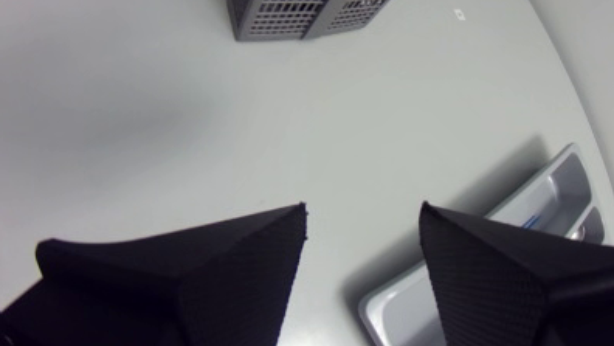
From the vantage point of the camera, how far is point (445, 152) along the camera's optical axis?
35.3cm

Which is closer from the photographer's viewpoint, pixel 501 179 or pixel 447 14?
pixel 501 179

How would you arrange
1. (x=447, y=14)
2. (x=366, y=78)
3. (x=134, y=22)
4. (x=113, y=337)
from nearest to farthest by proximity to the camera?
(x=113, y=337) → (x=134, y=22) → (x=366, y=78) → (x=447, y=14)

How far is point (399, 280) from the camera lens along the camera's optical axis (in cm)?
26.4

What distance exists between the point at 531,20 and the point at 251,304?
0.67 m

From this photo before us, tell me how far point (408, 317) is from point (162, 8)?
0.36 m

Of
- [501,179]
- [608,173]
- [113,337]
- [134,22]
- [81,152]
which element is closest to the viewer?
[113,337]

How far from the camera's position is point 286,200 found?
0.935ft

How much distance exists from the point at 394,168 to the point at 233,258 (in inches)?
10.91

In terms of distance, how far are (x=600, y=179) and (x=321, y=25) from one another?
56.4 cm

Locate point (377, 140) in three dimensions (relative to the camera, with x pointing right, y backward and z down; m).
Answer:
(0.066, -0.327, -0.030)

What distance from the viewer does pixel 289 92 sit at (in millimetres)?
307

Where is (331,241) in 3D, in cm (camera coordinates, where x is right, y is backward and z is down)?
(1.9, -28.9, 5.7)

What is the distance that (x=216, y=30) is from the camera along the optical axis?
0.969ft

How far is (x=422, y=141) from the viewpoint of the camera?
0.35 metres

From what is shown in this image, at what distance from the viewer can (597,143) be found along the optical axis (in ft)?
1.68

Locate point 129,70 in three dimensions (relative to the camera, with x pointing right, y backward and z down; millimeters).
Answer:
(-152, -261, -78)

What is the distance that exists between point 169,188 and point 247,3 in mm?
155

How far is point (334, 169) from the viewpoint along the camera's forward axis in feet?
1.00

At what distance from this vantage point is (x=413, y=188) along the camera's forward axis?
1.078 ft

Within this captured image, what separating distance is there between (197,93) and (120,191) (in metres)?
0.10

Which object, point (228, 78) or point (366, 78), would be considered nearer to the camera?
point (228, 78)
